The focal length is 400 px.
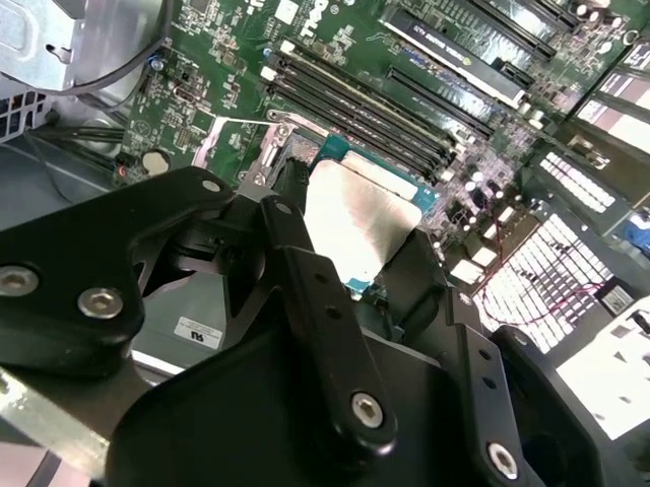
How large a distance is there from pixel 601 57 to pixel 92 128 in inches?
15.04

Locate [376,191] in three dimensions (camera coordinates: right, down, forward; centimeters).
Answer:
(1.9, -1.7, 14.4)

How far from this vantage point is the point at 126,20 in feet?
0.93

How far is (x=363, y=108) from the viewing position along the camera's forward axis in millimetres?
293

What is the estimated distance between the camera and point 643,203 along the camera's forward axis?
210 mm

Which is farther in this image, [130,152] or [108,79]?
[130,152]

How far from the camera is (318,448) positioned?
0.205ft

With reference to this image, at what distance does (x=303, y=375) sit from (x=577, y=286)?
235mm

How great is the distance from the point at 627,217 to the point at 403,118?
0.15 metres

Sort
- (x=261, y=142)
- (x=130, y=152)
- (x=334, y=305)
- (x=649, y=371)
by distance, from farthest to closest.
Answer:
(x=649, y=371) → (x=130, y=152) → (x=261, y=142) → (x=334, y=305)

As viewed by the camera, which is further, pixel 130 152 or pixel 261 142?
pixel 130 152

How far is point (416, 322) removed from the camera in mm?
127

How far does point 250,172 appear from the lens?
12.42 inches

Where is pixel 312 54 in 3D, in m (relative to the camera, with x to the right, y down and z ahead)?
(-0.008, -0.129, 0.278)

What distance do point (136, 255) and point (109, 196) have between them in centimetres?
1.6

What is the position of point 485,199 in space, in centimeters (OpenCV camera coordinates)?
(13.0, -3.3, 32.3)

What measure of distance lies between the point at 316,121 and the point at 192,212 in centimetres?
22.3

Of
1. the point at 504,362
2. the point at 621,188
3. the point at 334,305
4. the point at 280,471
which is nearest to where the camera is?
the point at 280,471

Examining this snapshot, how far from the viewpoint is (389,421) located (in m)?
0.06

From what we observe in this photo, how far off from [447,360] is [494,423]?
0.02 metres

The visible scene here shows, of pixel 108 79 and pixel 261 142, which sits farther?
pixel 261 142

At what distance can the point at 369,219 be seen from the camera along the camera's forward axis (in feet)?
0.49

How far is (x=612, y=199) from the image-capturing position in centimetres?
22.6
